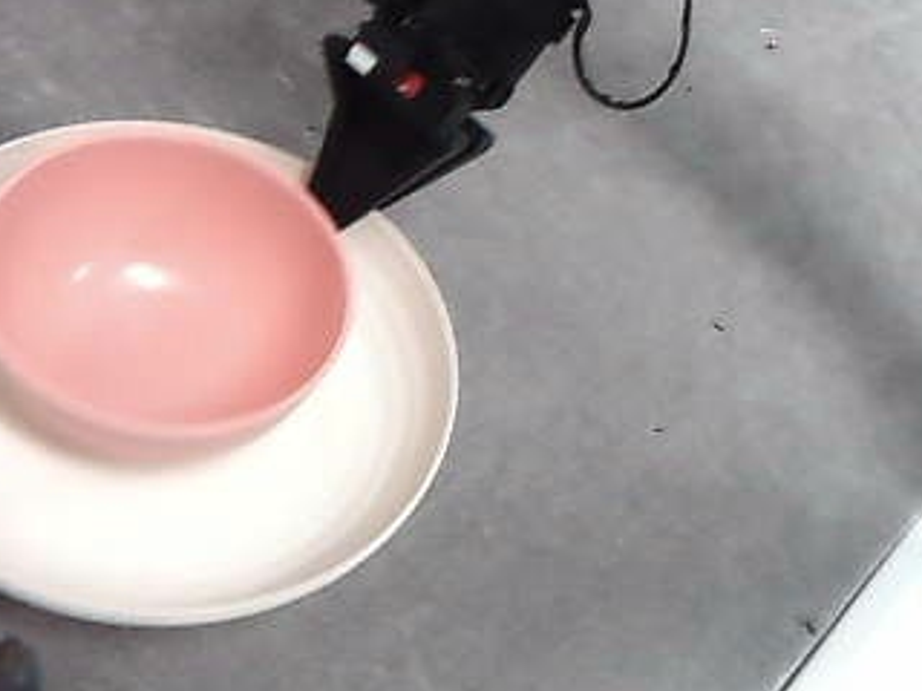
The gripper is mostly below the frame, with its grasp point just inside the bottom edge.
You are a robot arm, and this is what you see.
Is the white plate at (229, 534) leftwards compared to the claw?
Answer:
yes
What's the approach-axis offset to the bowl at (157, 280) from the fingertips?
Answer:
around 39.0 centimeters
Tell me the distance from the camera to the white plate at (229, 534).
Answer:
around 47.4 centimeters
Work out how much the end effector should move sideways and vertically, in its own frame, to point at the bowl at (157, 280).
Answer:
left 14.8 centimeters, down 8.2 centimeters
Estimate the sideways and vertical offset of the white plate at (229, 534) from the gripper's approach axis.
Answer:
left 11.0 centimeters, down 15.6 centimeters
